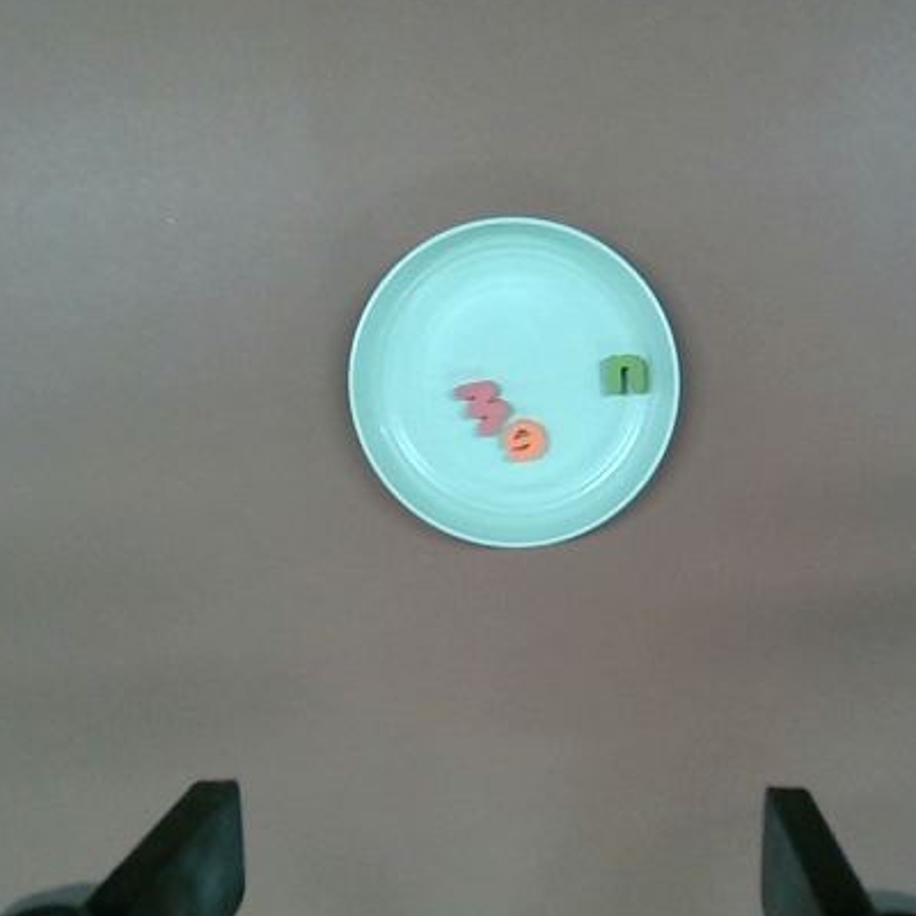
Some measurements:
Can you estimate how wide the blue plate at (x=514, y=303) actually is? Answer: Maybe 7.8 in.
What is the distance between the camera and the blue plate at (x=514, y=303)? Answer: It's about 21.3 in away.
